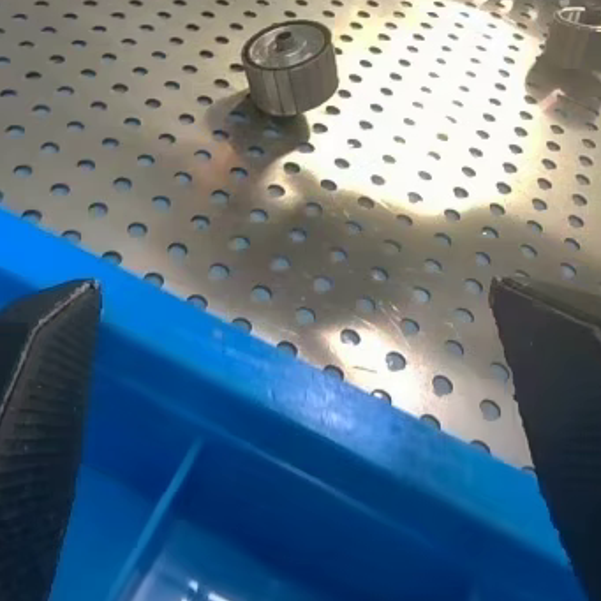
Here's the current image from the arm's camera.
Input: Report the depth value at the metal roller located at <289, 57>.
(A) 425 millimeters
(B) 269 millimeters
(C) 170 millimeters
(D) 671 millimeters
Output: B
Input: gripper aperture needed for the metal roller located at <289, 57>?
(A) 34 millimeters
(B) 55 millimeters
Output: A
